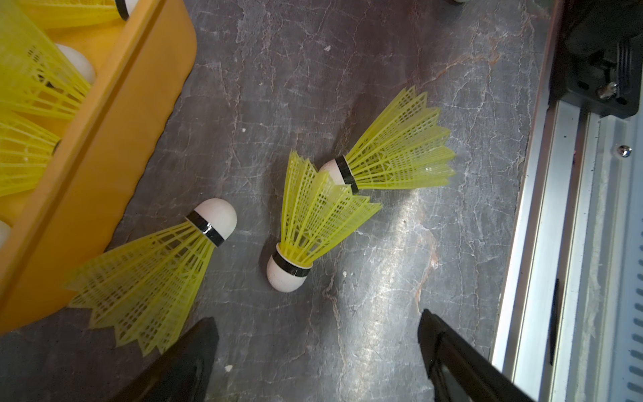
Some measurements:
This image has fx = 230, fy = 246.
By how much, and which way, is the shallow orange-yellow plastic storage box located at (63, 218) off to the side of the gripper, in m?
Around 0.121m to the left.

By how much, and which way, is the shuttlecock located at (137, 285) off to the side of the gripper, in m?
Around 0.085m to the left.

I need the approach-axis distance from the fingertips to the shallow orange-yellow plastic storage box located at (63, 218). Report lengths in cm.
2.9cm along the approach axis.

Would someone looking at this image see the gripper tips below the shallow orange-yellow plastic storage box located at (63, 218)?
Yes.

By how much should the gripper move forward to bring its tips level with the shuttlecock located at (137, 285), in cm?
I'd say 1.6cm.

